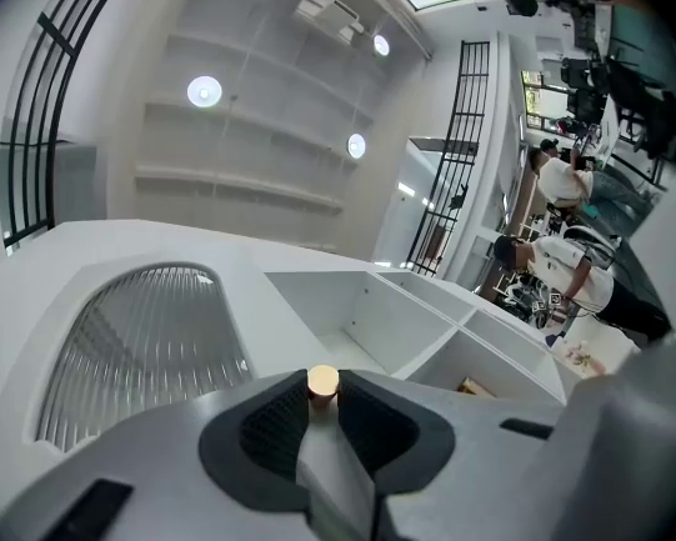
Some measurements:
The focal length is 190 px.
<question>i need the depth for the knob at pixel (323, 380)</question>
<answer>I'd say 0.3ft.</answer>
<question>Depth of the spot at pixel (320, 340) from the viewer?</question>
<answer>1.9ft, roughly.</answer>
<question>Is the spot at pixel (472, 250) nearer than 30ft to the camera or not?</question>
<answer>Yep.</answer>
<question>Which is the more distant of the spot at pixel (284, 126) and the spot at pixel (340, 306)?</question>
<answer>The spot at pixel (284, 126) is the farther one.</answer>
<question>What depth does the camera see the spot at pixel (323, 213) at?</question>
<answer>About 18.7ft.</answer>
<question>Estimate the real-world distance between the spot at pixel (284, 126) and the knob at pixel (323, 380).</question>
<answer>Estimated: 17.3ft.</answer>
